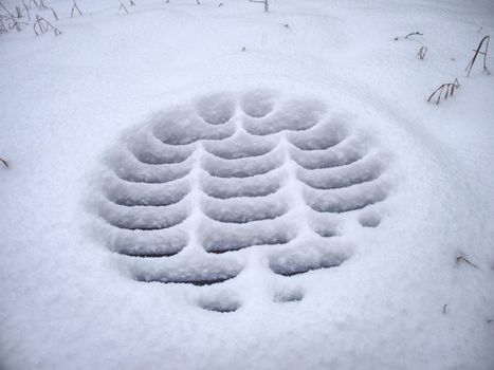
- How far back from the lens is the point at <379, 306>? Roughly is fine. Reply in plain English.
- Relative to the camera, the point at <379, 306> sits at a depth of 82 cm.
- For this image, determine the depth of the snow-covered manhole cover at <237, 192>. Roughly is fine. Reply in plain English.
- The snow-covered manhole cover at <237, 192> sits 100 cm from the camera.
- The small brown stick at <479, 52> — depth? Roughly is fine. Reply in plain English.
- From the lens, the small brown stick at <479, 52> is about 131 cm away.
- The point at <285, 297> vs the point at <447, 183>, which is nearer the lens? Reply in plain English.
- Weighing the point at <285, 297> against the point at <447, 183> for camera distance, the nearer is the point at <285, 297>.
- If you measured straight from the small brown stick at <479, 52> to the snow-covered manhole cover at <237, 192> with a ruler, what would you get? Roughly is fine. Reply in plain English.
- The vector from the small brown stick at <479, 52> to the snow-covered manhole cover at <237, 192> has a length of 80 cm.
- What's the range from the camera to the point at <250, 99>? Roughly is fine. Reply in plain English.
- From the lens, the point at <250, 99> is about 116 cm away.
